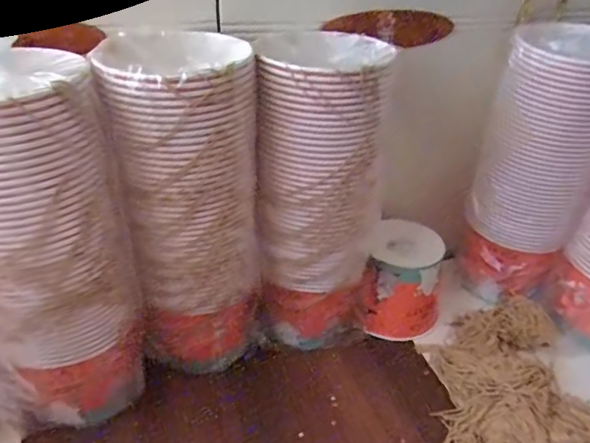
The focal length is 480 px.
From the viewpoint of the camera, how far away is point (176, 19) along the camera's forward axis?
36.43 inches

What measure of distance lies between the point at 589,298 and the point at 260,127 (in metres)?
0.556

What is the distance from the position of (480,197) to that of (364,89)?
0.370 meters

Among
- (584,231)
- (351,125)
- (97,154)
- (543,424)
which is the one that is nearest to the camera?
(97,154)

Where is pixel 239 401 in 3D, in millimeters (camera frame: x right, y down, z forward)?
(-76, 246, 652)

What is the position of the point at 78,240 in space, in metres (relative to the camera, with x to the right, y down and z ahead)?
(-0.210, 0.018, 0.465)

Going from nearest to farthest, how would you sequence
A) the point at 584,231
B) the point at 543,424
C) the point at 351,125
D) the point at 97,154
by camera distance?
the point at 97,154
the point at 351,125
the point at 543,424
the point at 584,231

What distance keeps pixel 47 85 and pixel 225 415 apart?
45.4cm

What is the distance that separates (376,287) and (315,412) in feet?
0.663

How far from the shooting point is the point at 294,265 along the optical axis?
0.627 meters

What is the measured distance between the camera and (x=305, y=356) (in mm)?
718

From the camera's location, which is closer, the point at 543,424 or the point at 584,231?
the point at 543,424

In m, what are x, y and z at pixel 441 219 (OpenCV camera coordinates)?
(0.260, -0.003, 0.848)

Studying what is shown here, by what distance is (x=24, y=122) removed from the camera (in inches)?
15.27

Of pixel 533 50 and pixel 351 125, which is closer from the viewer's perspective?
pixel 351 125

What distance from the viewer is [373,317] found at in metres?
0.744

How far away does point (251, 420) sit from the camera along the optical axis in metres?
0.630

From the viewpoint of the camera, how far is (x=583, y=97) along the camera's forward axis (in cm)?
62.0

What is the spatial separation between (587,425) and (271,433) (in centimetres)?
40.4

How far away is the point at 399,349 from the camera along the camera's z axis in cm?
74.4

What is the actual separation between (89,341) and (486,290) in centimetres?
63.4

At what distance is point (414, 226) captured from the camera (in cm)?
77.5

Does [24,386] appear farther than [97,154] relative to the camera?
Yes
